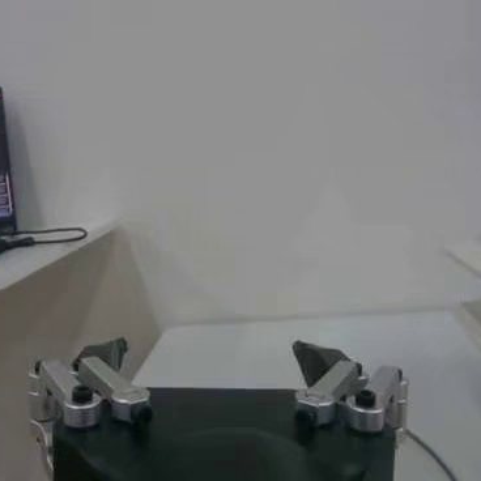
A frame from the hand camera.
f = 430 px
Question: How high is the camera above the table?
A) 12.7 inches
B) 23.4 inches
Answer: A

